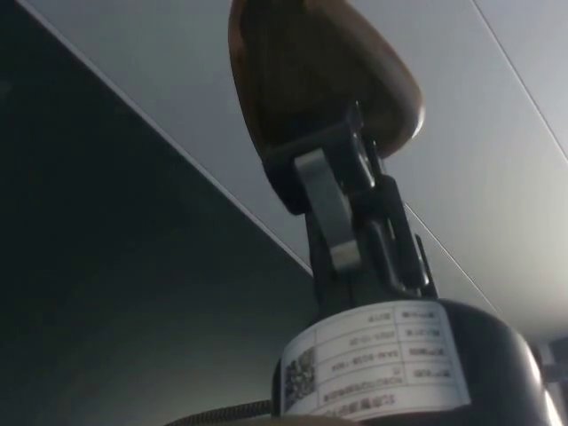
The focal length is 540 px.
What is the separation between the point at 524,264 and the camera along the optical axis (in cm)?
154.8

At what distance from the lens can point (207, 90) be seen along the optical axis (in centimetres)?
134.2

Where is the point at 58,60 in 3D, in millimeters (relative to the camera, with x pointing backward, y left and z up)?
(-1284, 536, 383)

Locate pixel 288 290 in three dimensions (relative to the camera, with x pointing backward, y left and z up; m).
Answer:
(-1.620, -0.010, -0.203)

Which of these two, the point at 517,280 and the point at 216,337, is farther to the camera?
the point at 517,280

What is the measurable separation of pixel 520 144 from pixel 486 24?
31.4cm

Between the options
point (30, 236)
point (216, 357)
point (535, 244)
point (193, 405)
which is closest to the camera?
point (30, 236)

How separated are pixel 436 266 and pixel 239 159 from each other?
673mm

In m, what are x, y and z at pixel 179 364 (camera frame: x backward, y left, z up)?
(-1.233, 0.241, -0.322)

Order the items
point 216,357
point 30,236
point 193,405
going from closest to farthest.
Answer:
point 30,236 → point 193,405 → point 216,357

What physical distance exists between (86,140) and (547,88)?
103.5 centimetres

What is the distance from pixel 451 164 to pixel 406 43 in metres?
0.345

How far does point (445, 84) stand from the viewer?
1199 mm

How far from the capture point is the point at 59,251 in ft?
3.741

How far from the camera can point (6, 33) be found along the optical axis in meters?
1.204

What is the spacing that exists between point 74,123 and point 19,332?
19.68 inches

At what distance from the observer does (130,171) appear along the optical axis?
133.8 cm

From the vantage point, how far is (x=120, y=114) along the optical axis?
137.3 centimetres

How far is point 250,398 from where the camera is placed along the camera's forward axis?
52.56 inches

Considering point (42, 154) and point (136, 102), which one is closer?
point (42, 154)

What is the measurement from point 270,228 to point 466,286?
24.74 inches

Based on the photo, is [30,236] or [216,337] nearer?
[30,236]

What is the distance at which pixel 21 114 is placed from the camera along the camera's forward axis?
1.177 metres
